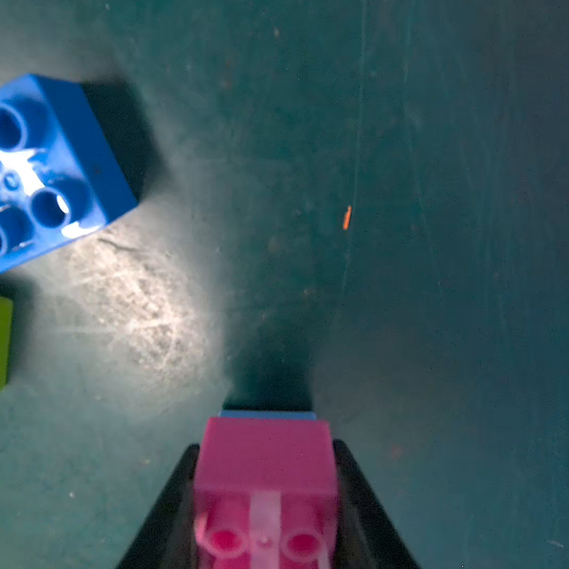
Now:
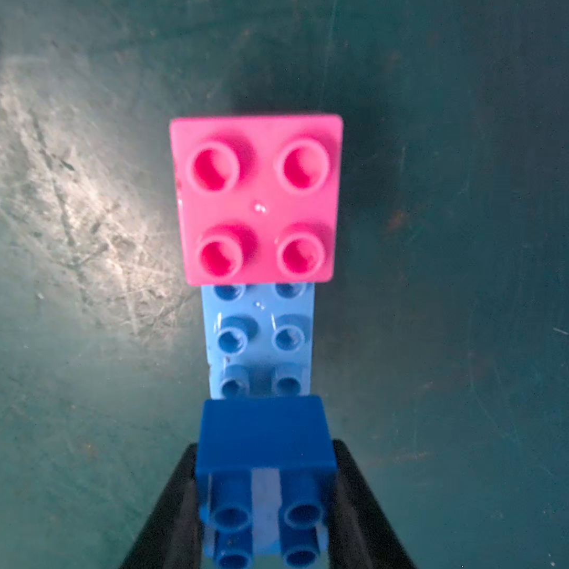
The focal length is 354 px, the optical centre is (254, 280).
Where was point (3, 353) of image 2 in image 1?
[36, 533]
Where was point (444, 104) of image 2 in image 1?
[439, 364]
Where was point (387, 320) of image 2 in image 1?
hidden
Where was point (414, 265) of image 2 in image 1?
[412, 480]
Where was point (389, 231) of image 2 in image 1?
[388, 455]
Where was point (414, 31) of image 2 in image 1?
[410, 313]
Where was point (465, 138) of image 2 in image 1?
[459, 388]
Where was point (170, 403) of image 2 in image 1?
out of view
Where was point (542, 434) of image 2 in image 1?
out of view
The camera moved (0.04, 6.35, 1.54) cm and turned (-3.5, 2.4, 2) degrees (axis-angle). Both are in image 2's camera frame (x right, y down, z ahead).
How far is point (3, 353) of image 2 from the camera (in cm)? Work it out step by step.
In image 1: (36, 533)
Lens distortion: small, but non-square pixels can throw off triangulation
Depth by eye ≈ 12.6 cm
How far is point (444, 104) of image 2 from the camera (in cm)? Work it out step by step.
In image 1: (439, 364)
Lens distortion: small, but non-square pixels can throw off triangulation
Depth by eye ≈ 10.2 cm
